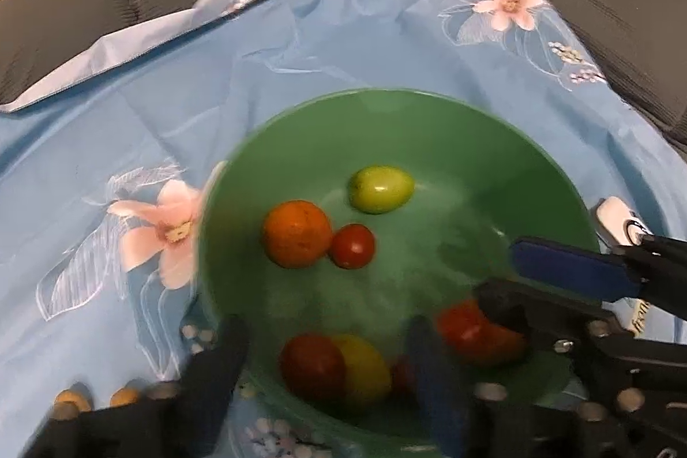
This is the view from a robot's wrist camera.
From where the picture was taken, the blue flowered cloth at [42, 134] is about 326 mm away.
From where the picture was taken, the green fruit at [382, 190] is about 233 mm away.
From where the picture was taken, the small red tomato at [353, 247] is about 215 mm away.
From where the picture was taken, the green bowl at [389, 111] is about 221 mm away.
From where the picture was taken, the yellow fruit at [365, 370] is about 161 mm away.
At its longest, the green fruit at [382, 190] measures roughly 46 mm.
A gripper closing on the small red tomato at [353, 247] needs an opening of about 28 mm.
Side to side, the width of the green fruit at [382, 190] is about 33 mm.
